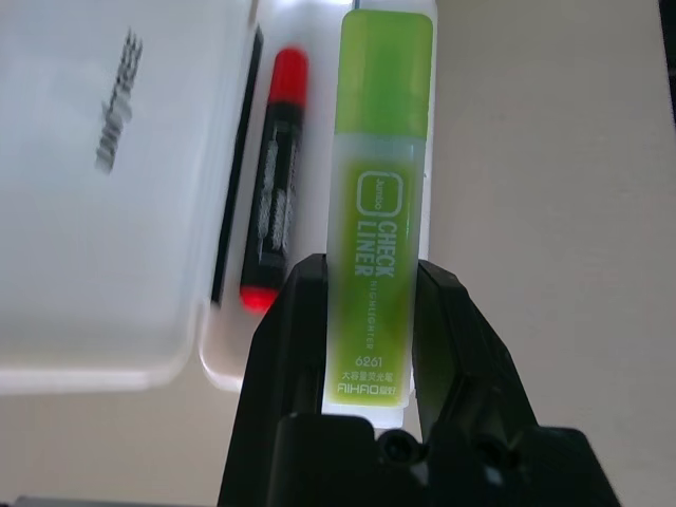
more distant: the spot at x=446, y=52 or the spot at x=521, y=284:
the spot at x=446, y=52
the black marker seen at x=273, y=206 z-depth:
7.0 in
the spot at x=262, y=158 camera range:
7.3 in
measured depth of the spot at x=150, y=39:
6.5 in
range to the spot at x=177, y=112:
6.9 in
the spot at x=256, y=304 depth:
6.7 in
